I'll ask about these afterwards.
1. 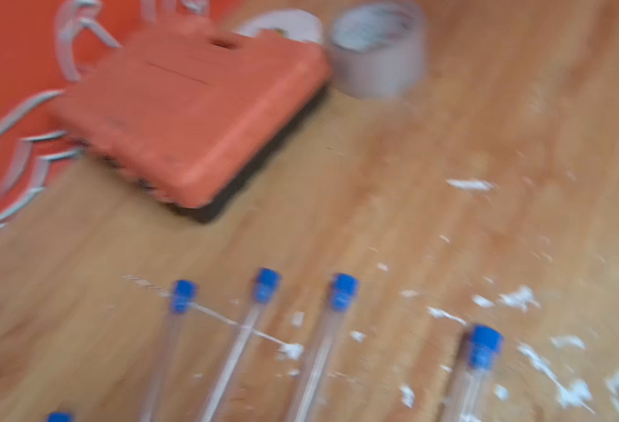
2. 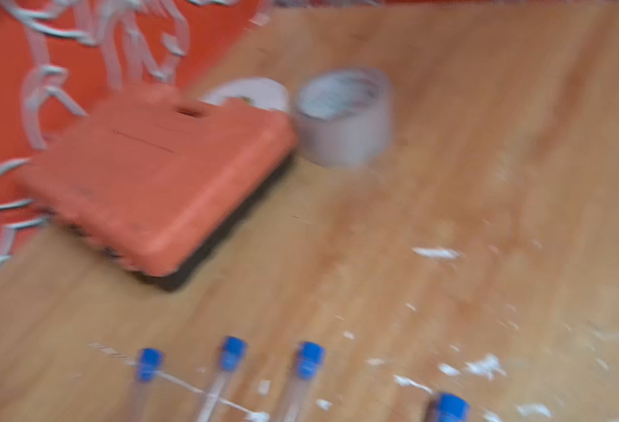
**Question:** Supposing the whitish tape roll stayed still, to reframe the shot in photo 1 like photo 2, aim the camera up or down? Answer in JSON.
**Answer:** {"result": "up"}

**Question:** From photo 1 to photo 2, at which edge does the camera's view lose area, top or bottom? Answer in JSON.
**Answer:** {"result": "bottom"}

